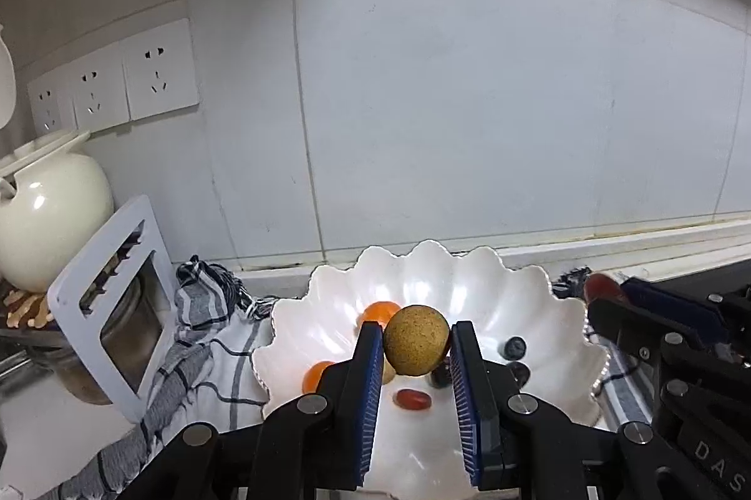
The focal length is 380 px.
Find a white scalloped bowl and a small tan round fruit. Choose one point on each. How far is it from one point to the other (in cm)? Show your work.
White scalloped bowl: pixel (418, 467), depth: about 25.0 cm
Small tan round fruit: pixel (415, 338), depth: about 11.1 cm
Difference across the image: about 14.4 cm
Depth difference = 25.0 - 11.1 = 13.9 cm
Total distance = sqrt(difference across the image^2 + depth difference^2) = sqrt(14.4^2 + 13.9^2) = 20.0 cm
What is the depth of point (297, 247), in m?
0.418
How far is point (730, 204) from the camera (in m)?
0.475
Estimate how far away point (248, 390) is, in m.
0.320
